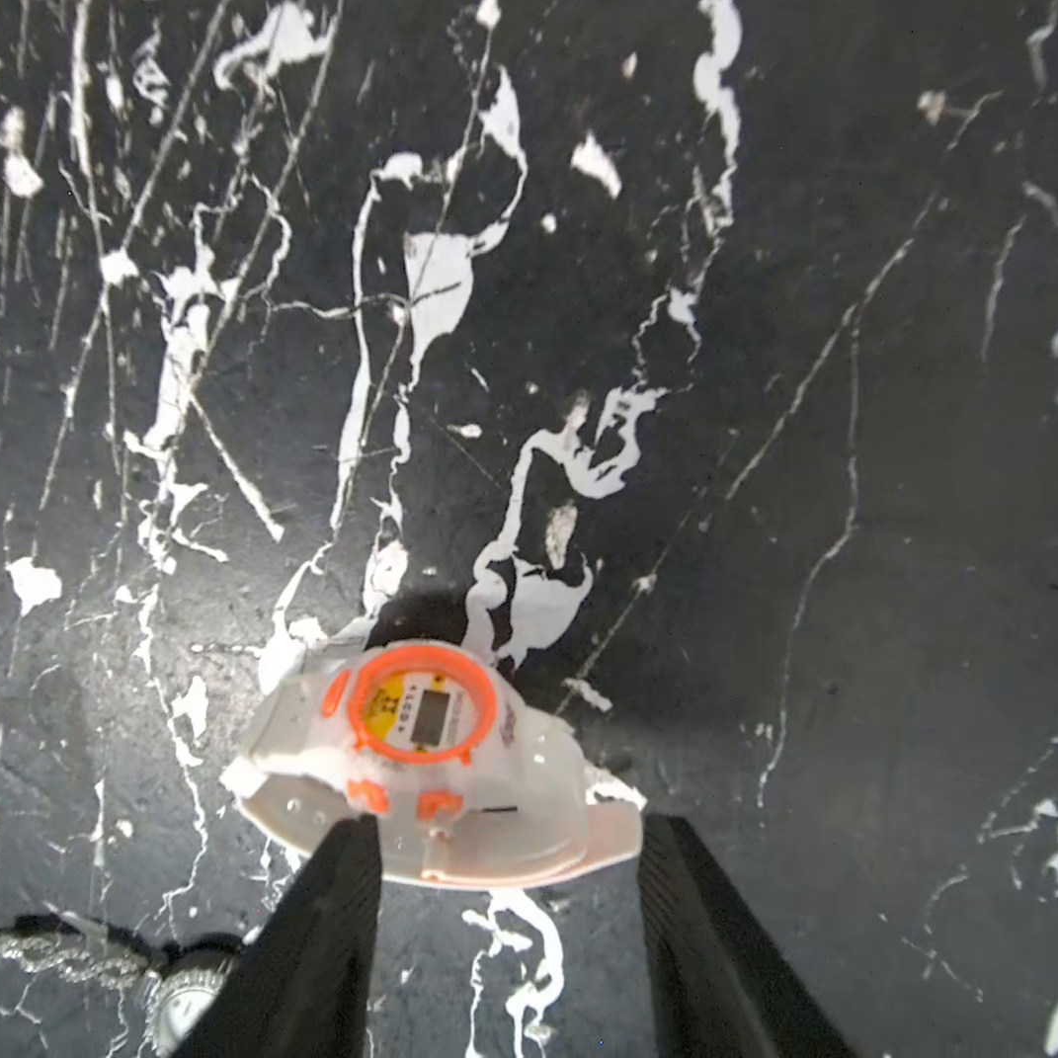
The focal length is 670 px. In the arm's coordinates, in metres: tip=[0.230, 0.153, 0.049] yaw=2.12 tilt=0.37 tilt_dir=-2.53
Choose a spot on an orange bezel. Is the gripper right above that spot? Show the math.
Orange bezel: at (423, 745)
Where the gripper would land: (524, 782)
Error right in the image ≈ -0.016 m
Error up in the image ≈ 0.008 m
Image right, in the arm's axes = (cos(yaw), sin(yaw)) = (cos(2.12), sin(2.12)) = (-0.522, 0.853)
Image up, in the arm's axes = (-sin(yaw), cos(yaw)) = (-0.853, -0.522)
Move = error right · image right + error up · image up = -0.016 · (-0.522, 0.853) + 0.008 · (-0.853, -0.522) = (0.002, -0.018) m
New position = tip + move = (0.230, 0.153) + (0.002, -0.018) = (0.232, 0.135) m
Length of the move = √(0.002² + (-0.018)²) = 0.018 m
Lined up (within 0.02 m)? 0.018 < 0.02, so yes
